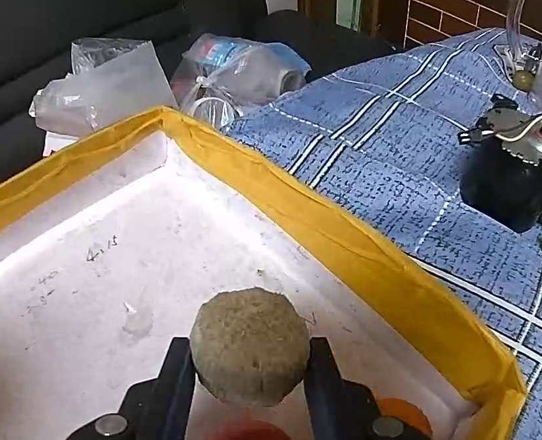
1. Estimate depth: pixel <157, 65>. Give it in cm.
56.2
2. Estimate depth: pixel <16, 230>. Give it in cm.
18.3
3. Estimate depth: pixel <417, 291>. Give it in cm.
14.6
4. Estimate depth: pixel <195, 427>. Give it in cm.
13.9
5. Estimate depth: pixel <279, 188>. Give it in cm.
18.3
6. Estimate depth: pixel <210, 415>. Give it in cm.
14.2
